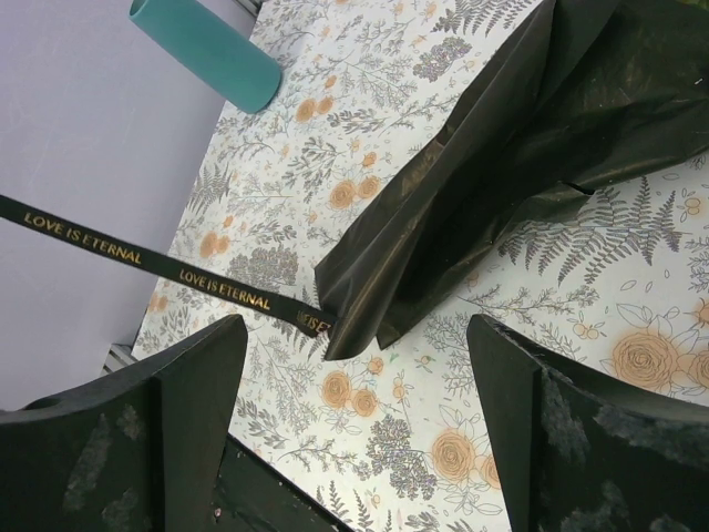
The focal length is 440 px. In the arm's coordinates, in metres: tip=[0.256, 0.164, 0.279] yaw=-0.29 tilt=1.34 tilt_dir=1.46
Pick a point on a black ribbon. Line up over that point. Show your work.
Black ribbon: at (308, 318)
Spot straight below the gripper: (557, 399)
Gap right in the image ≈ -0.171 m
Gap up in the image ≈ 0.074 m
Image right, in the arm's axes = (cos(yaw), sin(yaw)) = (cos(-0.29), sin(-0.29)) = (0.958, -0.286)
Image up, in the arm's axes = (-sin(yaw), cos(yaw)) = (0.286, 0.958)
Move = gap right × image right + gap up × image up = -0.171 × (0.958, -0.286) + 0.074 × (0.286, 0.958) = (-0.143, 0.120) m
Goal = tip + move = (0.256, 0.164) + (-0.143, 0.120) = (0.113, 0.284) m
Length of the move = √((-0.143)² + 0.120²) = 0.187 m
Already lined up (within 0.02 m)? 0.187 ≥ 0.02, so no
